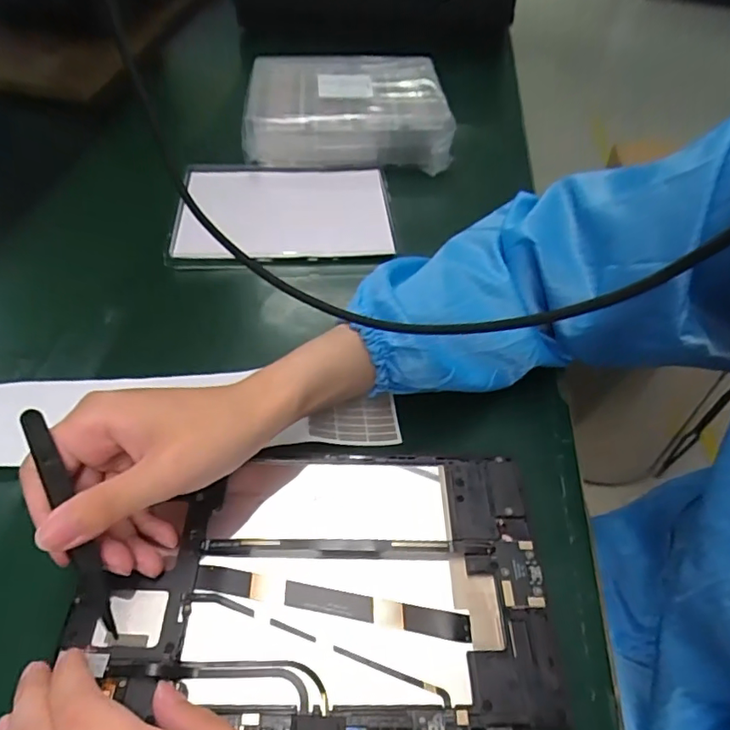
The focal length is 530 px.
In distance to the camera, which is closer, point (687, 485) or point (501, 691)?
point (501, 691)

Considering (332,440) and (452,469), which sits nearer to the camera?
(452,469)

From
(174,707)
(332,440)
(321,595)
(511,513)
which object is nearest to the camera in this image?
(174,707)

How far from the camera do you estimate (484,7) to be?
0.833 m

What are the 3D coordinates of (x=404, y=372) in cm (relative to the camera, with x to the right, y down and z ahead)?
(2.5, 0.6, 33.8)

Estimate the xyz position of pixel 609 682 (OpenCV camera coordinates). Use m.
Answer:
(0.125, 0.163, 0.260)

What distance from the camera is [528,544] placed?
0.934 feet

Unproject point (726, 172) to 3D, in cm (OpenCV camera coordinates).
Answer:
(18.3, -9.6, 28.2)

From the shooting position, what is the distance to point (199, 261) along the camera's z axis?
481 mm

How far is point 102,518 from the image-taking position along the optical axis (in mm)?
236

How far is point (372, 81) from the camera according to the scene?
63.5cm

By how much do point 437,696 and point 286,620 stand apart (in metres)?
0.080

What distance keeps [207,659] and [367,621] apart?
0.257ft

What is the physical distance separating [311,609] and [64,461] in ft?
0.457

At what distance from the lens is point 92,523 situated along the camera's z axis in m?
0.235

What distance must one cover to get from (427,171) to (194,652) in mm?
532

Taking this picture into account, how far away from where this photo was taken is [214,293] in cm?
46.6

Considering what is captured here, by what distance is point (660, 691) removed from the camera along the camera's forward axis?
0.964 feet

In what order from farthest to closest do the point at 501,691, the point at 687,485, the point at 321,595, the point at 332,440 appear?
the point at 687,485, the point at 332,440, the point at 321,595, the point at 501,691

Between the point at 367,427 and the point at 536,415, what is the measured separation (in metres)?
0.126

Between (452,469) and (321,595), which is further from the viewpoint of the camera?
(452,469)

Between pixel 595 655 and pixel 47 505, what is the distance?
285 millimetres

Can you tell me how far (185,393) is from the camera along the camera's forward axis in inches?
11.24
